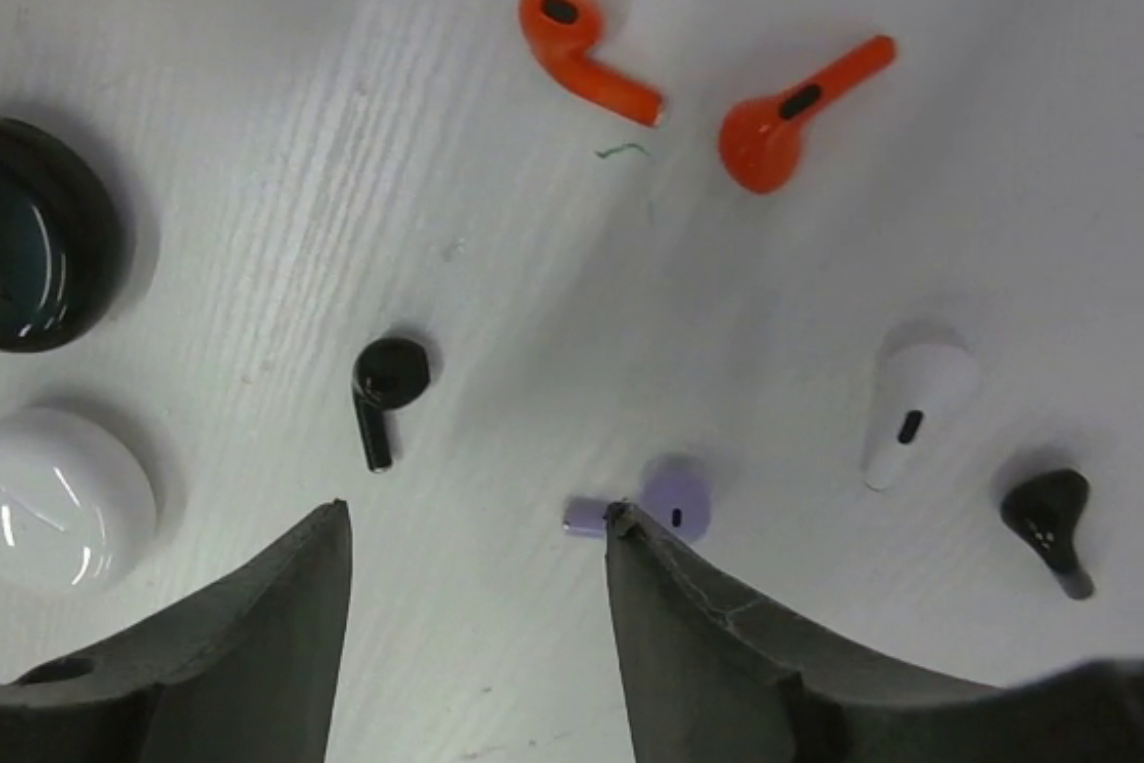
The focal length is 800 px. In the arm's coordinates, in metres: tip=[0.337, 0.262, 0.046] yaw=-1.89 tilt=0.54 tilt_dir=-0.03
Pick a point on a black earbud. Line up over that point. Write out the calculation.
Black earbud: pixel (390, 376)
Where the gripper would land: (504, 448)
Error right in the image ≈ -0.023 m
Error up in the image ≈ 0.019 m
Image right, in the arm's axes = (cos(yaw), sin(yaw)) = (cos(-1.89), sin(-1.89)) = (-0.314, -0.949)
Image up, in the arm's axes = (-sin(yaw), cos(yaw)) = (0.949, -0.314)
Move = error right · image right + error up · image up = -0.023 · (-0.314, -0.949) + 0.019 · (0.949, -0.314) = (0.025, 0.016) m
Goal = tip + move = (0.337, 0.262) + (0.025, 0.016) = (0.362, 0.278) m
Length of the move = √(0.025² + 0.016²) = 0.030 m
Lined up already (within 0.02 m)? 0.030 ≥ 0.02, so no
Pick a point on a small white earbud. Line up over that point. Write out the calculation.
Small white earbud: pixel (927, 384)
Where the gripper would land: (504, 448)
Error right in the image ≈ 0.084 m
Error up in the image ≈ 0.023 m
Image right, in the arm's axes = (cos(yaw), sin(yaw)) = (cos(-1.89), sin(-1.89)) = (-0.314, -0.949)
Image up, in the arm's axes = (-sin(yaw), cos(yaw)) = (0.949, -0.314)
Move = error right · image right + error up · image up = 0.084 · (-0.314, -0.949) + 0.023 · (0.949, -0.314) = (-0.005, -0.087) m
Goal = tip + move = (0.337, 0.262) + (-0.005, -0.087) = (0.332, 0.175) m
Length of the move = √((-0.005)² + (-0.087)²) = 0.087 m
Lined up already (within 0.02 m)? 0.087 ≥ 0.02, so no
